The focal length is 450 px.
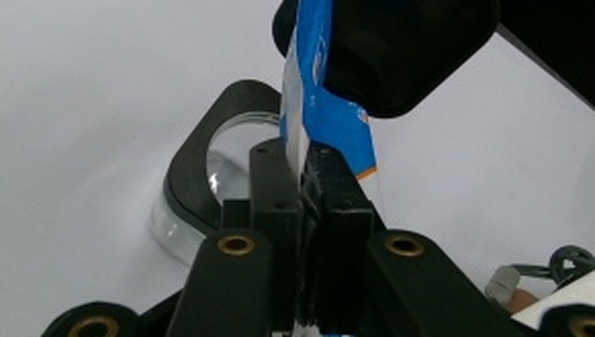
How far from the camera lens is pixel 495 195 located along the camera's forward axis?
35.6cm

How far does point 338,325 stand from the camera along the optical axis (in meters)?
0.087

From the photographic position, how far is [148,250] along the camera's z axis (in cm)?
23.7

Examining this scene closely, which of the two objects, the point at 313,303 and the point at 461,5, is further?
the point at 461,5

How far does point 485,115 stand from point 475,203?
84 millimetres

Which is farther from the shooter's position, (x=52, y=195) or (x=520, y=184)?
(x=520, y=184)

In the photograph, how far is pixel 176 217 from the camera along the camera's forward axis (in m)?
0.184

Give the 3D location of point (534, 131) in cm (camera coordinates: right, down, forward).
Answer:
(20.0, -3.1, 40.1)

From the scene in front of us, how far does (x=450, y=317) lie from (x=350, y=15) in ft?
0.486

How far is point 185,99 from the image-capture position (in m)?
0.279

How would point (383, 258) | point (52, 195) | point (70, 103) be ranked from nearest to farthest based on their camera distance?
point (383, 258), point (52, 195), point (70, 103)

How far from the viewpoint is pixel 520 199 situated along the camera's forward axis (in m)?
0.365

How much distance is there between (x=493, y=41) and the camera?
42.6cm

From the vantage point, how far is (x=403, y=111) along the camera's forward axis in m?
0.206

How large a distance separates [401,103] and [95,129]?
0.558 ft

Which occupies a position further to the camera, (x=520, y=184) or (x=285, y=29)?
(x=520, y=184)

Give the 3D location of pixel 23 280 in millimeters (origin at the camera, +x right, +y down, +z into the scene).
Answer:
(-137, 56, 206)

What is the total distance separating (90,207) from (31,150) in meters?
0.046

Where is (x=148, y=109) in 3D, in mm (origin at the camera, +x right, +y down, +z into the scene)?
(-93, -37, 267)

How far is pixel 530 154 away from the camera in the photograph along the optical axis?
1.278 ft

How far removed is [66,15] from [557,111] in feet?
1.351

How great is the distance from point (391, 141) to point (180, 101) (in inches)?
6.10

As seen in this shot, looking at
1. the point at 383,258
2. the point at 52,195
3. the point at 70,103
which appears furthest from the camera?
the point at 70,103
